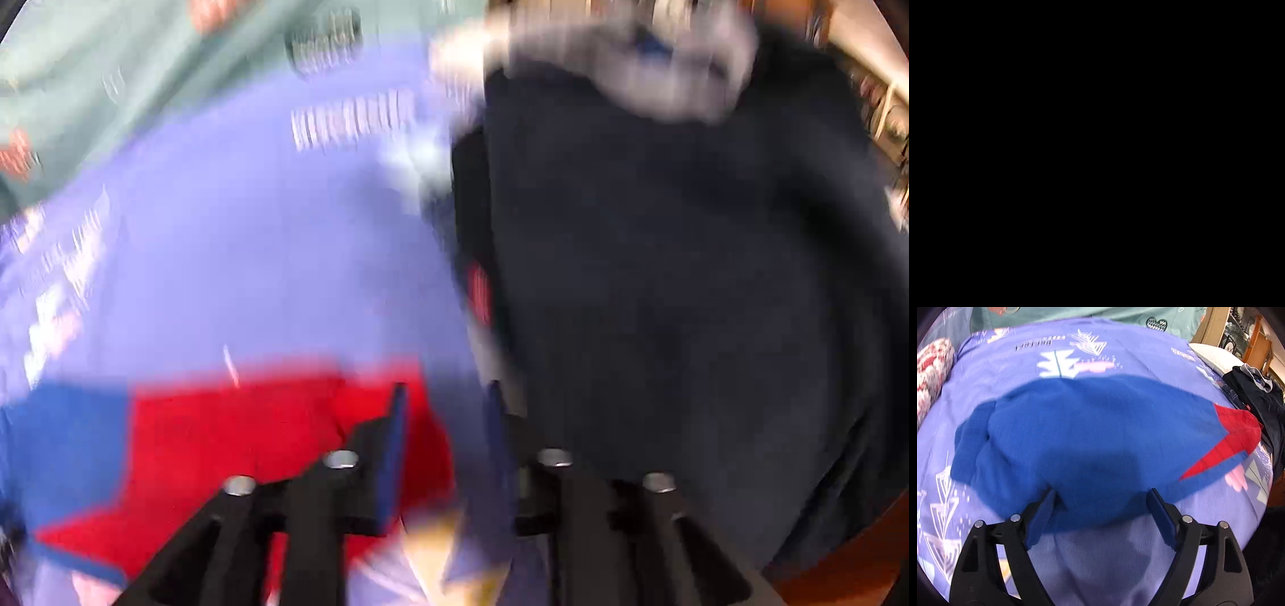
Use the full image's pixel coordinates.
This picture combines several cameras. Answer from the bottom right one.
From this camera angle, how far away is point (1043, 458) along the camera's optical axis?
117mm

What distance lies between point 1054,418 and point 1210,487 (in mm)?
195

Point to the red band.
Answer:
(1234,435)

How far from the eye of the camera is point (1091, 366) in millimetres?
258

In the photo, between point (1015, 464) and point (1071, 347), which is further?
point (1071, 347)

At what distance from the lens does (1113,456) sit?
0.13m

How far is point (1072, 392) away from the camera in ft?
0.49

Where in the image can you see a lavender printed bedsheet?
[986,383]

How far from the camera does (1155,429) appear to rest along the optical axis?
0.494 feet

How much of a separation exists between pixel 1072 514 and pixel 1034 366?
294 mm

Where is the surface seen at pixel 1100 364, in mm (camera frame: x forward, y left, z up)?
(268, 1, 196)

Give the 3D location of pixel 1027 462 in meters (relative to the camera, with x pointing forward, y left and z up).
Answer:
(0.112, 0.064, -0.007)

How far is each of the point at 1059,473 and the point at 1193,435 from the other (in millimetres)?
172

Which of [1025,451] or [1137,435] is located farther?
[1137,435]

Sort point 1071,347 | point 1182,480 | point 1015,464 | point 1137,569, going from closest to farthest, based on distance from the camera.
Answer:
1. point 1137,569
2. point 1015,464
3. point 1182,480
4. point 1071,347

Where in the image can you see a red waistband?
(1225,449)

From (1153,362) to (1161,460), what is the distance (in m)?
0.33

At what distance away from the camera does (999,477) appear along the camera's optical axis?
0.10m

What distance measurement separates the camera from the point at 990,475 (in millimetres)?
99

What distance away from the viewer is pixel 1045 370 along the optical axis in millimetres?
235
